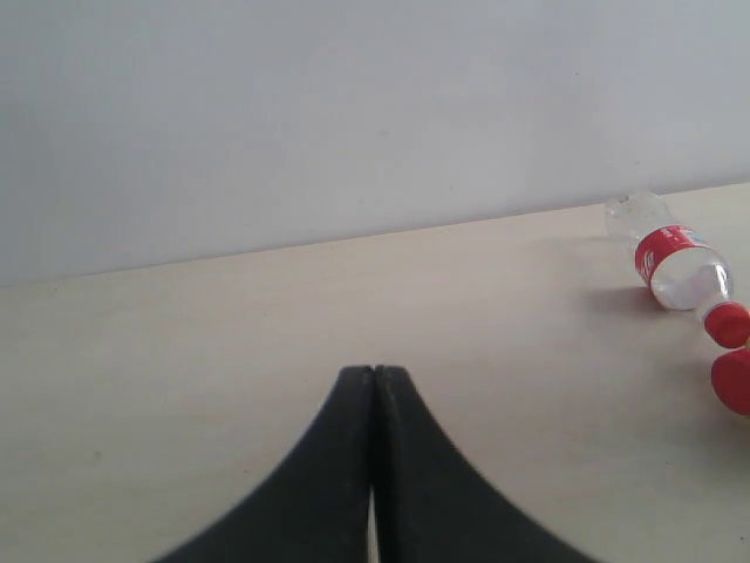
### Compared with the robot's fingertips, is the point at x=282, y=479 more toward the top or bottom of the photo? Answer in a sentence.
The point at x=282, y=479 is nearer the bottom of the photo than the robot's fingertips.

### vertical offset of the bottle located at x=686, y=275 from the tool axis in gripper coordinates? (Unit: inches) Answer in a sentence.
For the arm to point straight at the bottle located at x=686, y=275, its up/down shift in the gripper frame is 4 inches down.

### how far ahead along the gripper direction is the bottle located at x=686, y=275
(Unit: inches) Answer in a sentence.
I'd say 13 inches.

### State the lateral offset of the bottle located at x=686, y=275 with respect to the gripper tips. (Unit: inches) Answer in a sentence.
My estimate is 10 inches to the right.

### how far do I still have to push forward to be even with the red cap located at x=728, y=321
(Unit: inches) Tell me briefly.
Still 10 inches.

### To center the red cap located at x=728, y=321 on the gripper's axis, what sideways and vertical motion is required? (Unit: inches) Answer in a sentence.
Shift 10 inches to the right and 4 inches down.

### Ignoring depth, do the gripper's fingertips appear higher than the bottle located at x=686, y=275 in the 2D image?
No.

